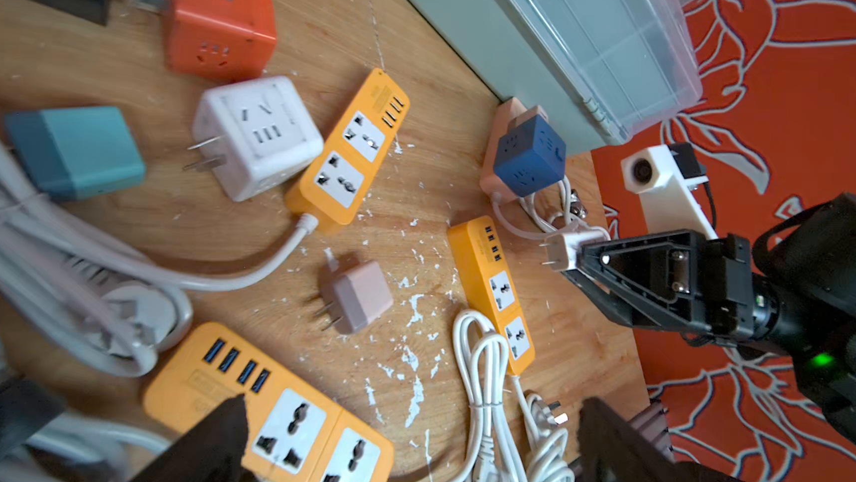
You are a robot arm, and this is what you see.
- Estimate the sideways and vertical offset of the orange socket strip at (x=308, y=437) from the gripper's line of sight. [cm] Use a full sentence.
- To line the gripper up with the orange socket strip at (x=308, y=437), it should move 6.1cm left and 11.3cm down.
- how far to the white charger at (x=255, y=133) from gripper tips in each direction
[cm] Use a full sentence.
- Expressed in the hand's own frame, the displacement to the white charger at (x=255, y=133) is 9.3cm left, 4.2cm up and 14.2cm forward.
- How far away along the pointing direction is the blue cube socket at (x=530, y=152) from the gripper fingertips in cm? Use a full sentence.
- The fingertips would draw even with the blue cube socket at (x=530, y=152) after a forward move of 29.7cm.
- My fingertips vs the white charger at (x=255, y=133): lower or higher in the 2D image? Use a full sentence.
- In the 2D image, the fingertips appear lower than the white charger at (x=255, y=133).
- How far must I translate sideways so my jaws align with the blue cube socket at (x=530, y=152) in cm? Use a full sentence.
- The sideways correction needed to align the end effector with the blue cube socket at (x=530, y=152) is 13.4cm right.
